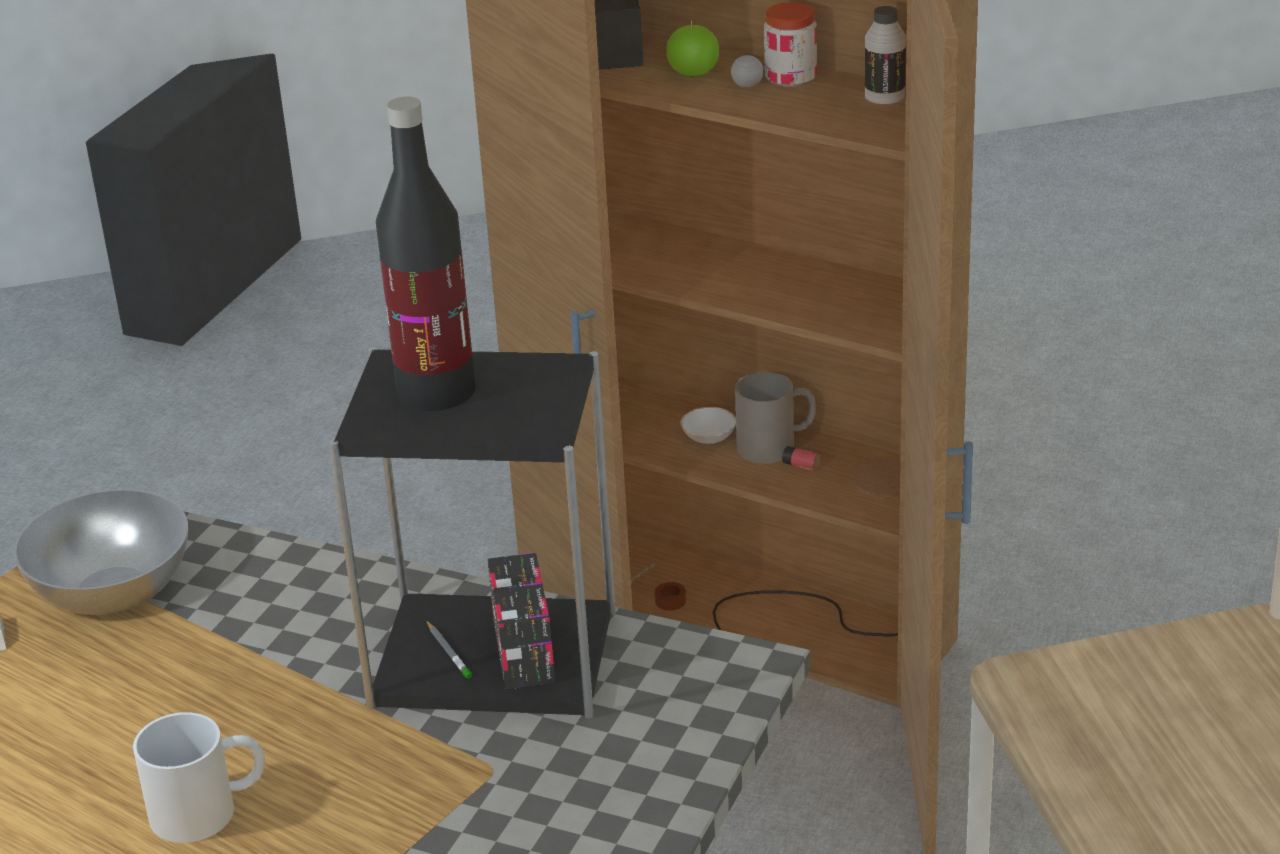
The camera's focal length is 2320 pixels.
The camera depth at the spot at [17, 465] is 4.06 metres.
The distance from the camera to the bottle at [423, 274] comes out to 2.12 metres.
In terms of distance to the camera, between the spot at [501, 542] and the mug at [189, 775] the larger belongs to the spot at [501, 542].
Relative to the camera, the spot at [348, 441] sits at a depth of 2.16 metres.
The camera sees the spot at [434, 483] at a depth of 3.95 metres.
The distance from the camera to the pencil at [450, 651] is 2.37 metres.
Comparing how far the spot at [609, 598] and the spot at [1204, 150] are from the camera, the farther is the spot at [1204, 150].
